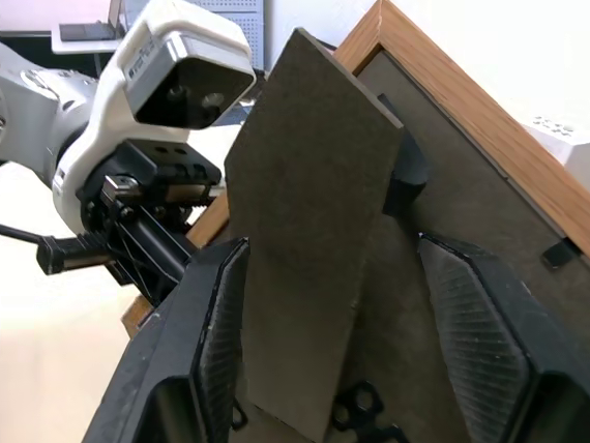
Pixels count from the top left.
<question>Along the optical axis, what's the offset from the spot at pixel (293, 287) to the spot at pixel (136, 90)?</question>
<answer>3.9 centimetres.</answer>
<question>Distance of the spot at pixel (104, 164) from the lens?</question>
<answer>17.3 centimetres.</answer>
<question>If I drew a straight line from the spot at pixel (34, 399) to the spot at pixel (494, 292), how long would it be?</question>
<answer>33.3 centimetres.</answer>
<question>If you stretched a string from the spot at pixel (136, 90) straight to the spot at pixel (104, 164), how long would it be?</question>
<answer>3.7 centimetres.</answer>
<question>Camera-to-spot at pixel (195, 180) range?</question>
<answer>17.8 centimetres.</answer>
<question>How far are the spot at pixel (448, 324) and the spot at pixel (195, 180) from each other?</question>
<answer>12.5 centimetres.</answer>
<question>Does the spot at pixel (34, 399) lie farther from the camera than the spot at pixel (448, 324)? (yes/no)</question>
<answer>Yes.</answer>
